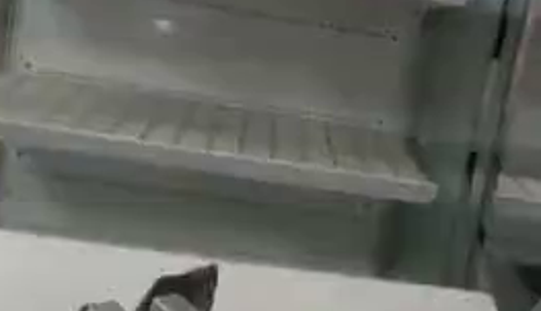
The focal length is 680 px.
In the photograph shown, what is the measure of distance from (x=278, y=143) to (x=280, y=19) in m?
0.332

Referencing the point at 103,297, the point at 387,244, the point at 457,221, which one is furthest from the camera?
the point at 387,244

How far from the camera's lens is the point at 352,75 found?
1.542 metres

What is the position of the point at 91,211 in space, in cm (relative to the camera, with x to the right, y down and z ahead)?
(-40.4, 12.6, 161.5)

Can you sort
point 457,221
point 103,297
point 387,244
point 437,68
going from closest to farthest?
point 103,297 < point 457,221 < point 437,68 < point 387,244

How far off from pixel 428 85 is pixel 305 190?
378 mm

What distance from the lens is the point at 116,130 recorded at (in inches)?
49.26

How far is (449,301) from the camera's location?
0.636 m

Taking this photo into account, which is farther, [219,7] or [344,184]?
[219,7]

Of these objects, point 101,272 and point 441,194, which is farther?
point 441,194

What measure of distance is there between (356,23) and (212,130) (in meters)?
0.427

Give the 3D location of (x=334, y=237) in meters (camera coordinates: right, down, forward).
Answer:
(0.155, 0.194, 1.618)

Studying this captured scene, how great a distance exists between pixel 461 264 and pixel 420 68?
0.529m

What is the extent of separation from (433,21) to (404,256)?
0.515 m

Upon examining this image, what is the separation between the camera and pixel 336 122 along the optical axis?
1568 mm

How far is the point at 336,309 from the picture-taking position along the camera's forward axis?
0.592 metres

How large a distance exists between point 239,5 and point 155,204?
1.619 feet

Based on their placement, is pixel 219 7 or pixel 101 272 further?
pixel 219 7

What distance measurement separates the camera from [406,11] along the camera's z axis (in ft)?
4.920

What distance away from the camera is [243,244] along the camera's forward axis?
1.628 m

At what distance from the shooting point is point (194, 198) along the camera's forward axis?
159.8 centimetres

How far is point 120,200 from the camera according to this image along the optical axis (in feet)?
5.268

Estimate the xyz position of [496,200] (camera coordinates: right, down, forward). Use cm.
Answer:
(39.6, 7.9, 116.1)
